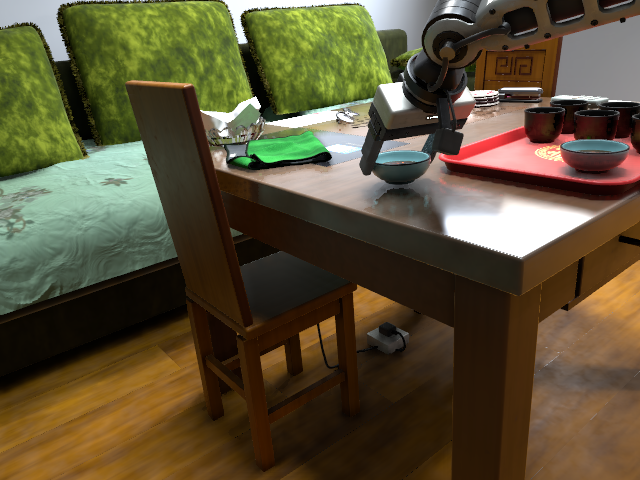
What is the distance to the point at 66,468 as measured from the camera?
1.122 meters

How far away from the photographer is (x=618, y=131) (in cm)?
85.2

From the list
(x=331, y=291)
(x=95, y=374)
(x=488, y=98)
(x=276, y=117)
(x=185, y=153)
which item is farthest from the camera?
(x=276, y=117)

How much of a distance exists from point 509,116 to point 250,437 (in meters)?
0.897

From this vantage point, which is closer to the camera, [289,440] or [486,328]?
[486,328]

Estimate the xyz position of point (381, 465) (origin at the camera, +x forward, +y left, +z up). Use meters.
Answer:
(1.063, -0.123, -0.453)

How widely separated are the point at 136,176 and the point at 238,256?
1.449 feet

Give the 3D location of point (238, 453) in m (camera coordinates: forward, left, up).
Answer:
(1.124, 0.173, -0.453)

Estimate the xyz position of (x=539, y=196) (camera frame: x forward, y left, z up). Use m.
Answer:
(0.637, -0.264, 0.052)

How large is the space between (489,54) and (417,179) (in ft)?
2.977

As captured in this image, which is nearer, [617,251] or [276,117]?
[617,251]

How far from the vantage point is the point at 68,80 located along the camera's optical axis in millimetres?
2048

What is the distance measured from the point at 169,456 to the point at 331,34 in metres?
2.021

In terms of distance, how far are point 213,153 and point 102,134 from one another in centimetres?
113.7

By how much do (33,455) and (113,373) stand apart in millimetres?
299

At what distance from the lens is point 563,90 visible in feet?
10.187

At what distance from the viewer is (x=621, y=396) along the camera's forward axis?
1.195m

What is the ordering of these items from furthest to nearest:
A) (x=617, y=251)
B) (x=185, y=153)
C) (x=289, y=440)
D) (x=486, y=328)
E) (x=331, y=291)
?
(x=289, y=440) > (x=331, y=291) > (x=185, y=153) > (x=617, y=251) > (x=486, y=328)

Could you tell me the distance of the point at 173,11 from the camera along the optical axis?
6.836ft

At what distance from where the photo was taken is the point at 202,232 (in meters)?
0.928

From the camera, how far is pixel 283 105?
2365 millimetres

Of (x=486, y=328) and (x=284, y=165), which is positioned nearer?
(x=486, y=328)

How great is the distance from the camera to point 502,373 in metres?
0.579
